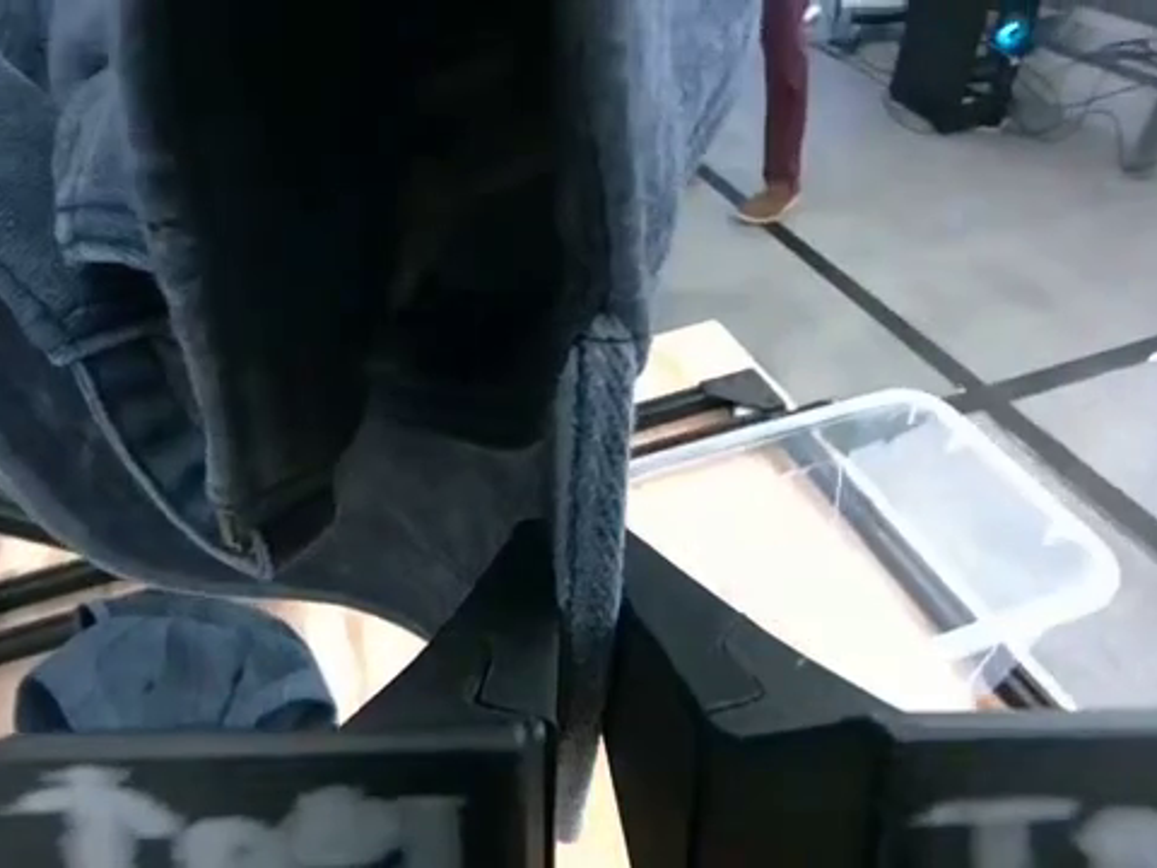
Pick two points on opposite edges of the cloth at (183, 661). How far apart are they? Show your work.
Real size ≈ 16.7 cm
Endpoints: (42, 661), (314, 661)
Apparent size = 314 - 42 = 272 px
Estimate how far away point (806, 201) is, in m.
2.852
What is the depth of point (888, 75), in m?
3.685
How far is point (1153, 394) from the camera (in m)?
1.953
